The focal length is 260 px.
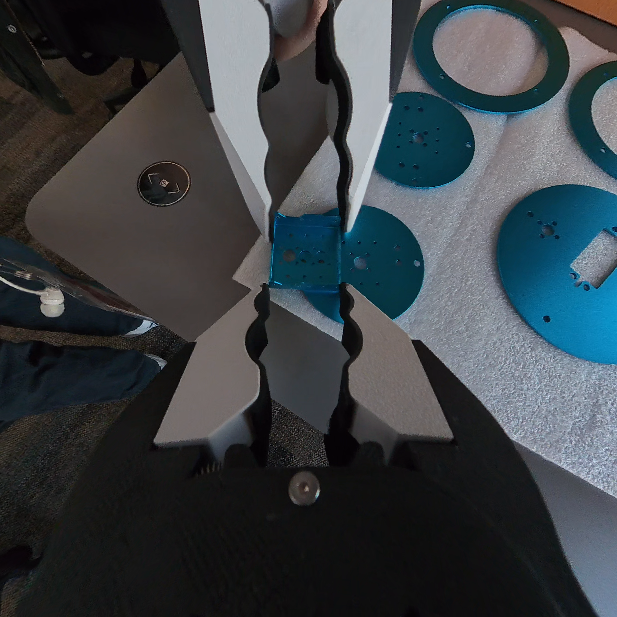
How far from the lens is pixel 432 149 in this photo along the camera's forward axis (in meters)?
0.181

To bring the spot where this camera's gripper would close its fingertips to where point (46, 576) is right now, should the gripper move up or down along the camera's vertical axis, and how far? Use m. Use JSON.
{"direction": "down", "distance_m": 0.058}

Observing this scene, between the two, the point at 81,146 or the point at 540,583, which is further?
the point at 81,146

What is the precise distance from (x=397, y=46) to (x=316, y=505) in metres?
0.164

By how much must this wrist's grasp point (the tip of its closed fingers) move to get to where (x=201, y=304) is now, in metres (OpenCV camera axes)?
(-0.064, 0.011, 0.005)

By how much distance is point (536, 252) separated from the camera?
16.7 cm

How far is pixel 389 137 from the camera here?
0.598ft

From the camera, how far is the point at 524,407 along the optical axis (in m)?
0.148

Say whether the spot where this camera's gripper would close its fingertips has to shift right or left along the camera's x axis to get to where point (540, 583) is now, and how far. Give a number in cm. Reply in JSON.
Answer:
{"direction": "right", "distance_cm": 3.9}

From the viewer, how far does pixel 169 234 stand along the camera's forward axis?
16.7 cm

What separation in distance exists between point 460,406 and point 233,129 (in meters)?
0.135

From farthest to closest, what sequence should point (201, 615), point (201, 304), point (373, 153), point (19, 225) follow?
point (19, 225), point (201, 304), point (373, 153), point (201, 615)

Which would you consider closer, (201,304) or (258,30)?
(258,30)

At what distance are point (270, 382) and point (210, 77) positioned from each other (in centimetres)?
14.4

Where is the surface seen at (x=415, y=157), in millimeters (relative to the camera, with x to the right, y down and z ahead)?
(74, -104, 179)

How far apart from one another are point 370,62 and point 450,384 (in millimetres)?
133

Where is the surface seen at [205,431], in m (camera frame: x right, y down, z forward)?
(-0.026, 0.030, 0.064)

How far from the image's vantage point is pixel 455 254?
0.167 m

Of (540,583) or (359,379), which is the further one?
(359,379)

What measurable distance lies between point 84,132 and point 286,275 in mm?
1412

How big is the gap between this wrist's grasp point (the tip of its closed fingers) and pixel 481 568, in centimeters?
12.8

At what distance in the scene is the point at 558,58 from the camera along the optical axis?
0.657 ft

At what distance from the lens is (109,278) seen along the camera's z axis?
160 millimetres

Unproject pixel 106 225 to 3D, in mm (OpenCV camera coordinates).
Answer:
(-131, -54, 167)

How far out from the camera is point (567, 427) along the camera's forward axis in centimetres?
14.6

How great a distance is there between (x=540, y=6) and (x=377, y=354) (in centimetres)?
35.1

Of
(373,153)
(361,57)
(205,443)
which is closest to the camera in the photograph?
(205,443)
